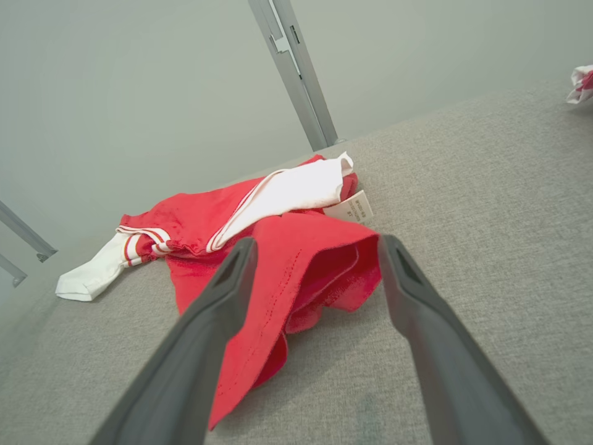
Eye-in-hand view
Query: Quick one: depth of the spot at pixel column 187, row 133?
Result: 0.761 m
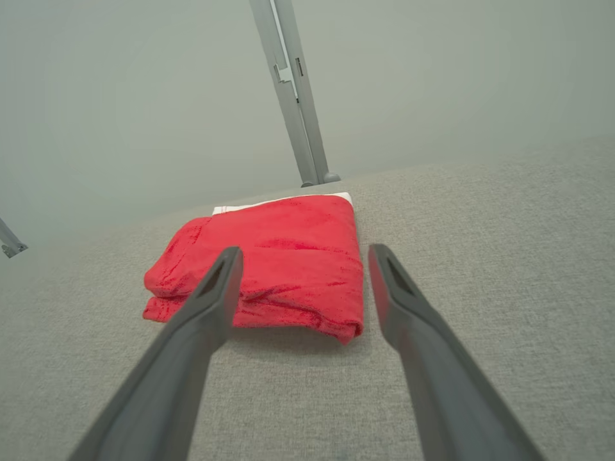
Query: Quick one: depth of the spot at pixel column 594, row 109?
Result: 0.629 m
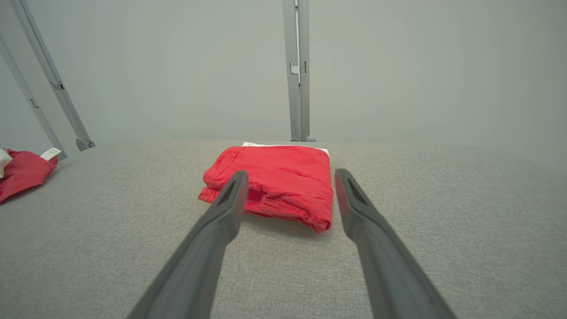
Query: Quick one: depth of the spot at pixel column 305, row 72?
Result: 0.716 m
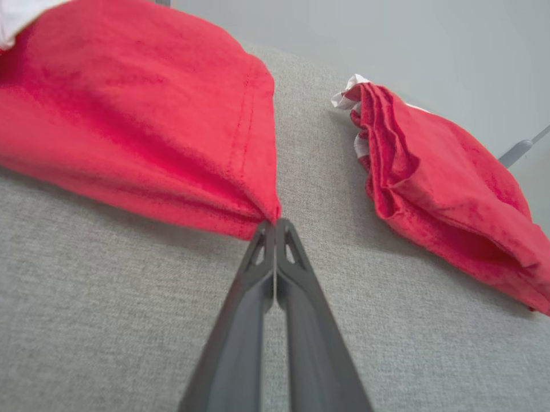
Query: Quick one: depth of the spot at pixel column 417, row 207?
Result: 0.155 m
